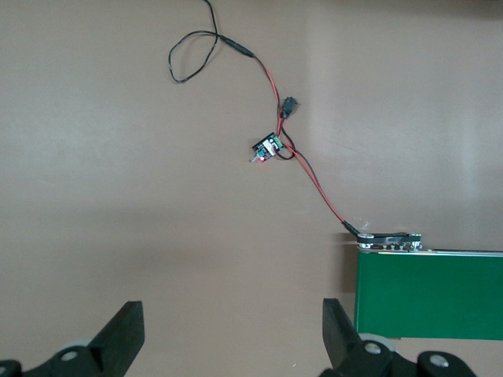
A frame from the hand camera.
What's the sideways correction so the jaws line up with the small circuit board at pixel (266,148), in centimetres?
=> 3.1 right
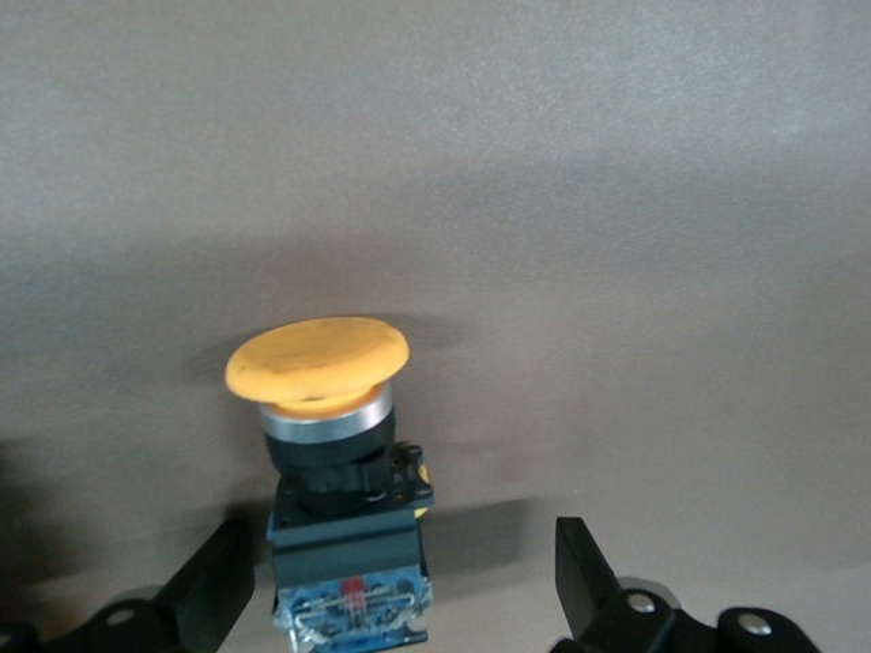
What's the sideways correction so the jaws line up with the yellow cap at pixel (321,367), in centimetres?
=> 1.3 left
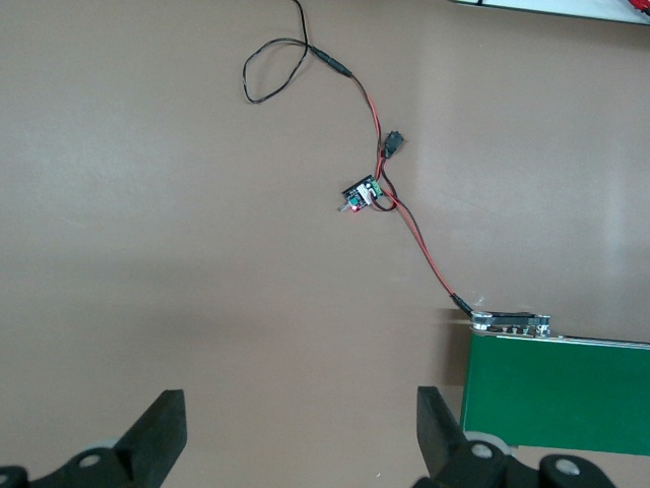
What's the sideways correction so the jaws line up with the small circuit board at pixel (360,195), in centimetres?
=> 5.5 right
